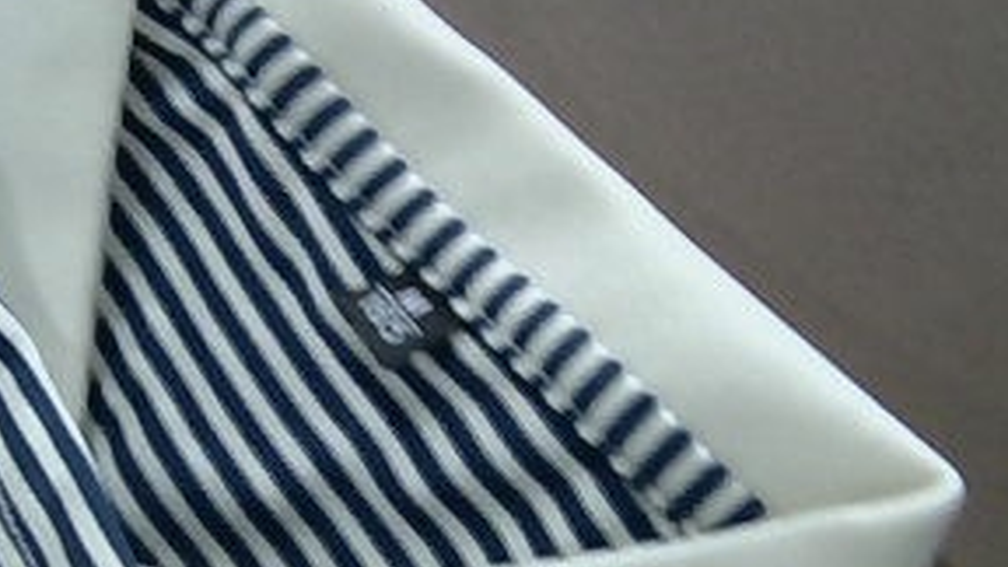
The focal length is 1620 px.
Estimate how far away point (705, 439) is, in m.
0.221
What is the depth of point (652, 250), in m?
0.232
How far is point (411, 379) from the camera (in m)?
0.239
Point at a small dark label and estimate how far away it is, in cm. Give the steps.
Location: (400, 320)
Endpoints: (359, 334), (434, 297)
Size in pixels = √((434 − 359)² + (334 − 297)²) = 84 px
Actual size ≈ 1.3 cm
Distance from the camera = focal length × actual size / size in pixels = 1620 × 1.3 / 84 = 25.1 cm
